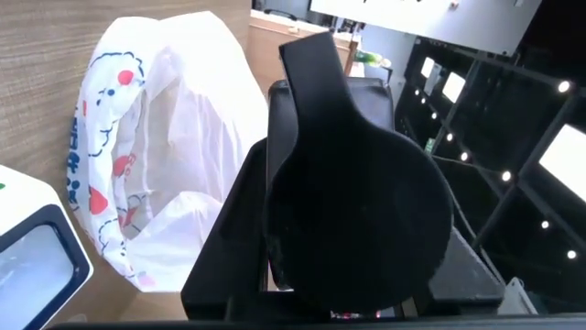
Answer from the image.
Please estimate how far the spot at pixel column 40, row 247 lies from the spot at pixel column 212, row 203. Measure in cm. 25.2 cm.
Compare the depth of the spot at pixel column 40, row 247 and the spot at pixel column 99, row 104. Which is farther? The spot at pixel column 99, row 104.
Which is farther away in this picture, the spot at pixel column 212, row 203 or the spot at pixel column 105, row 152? The spot at pixel column 212, row 203.
